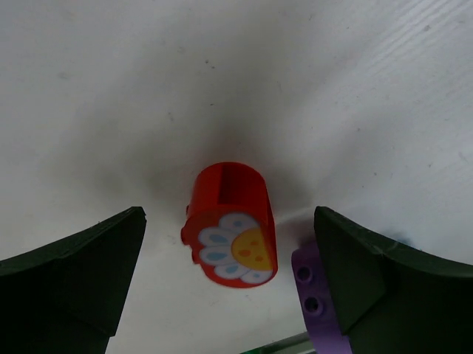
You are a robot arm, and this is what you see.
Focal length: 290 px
- depth reading for the purple-blue bin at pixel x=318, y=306: 15.0 centimetres
- the purple-blue bin left or right of hand: Right
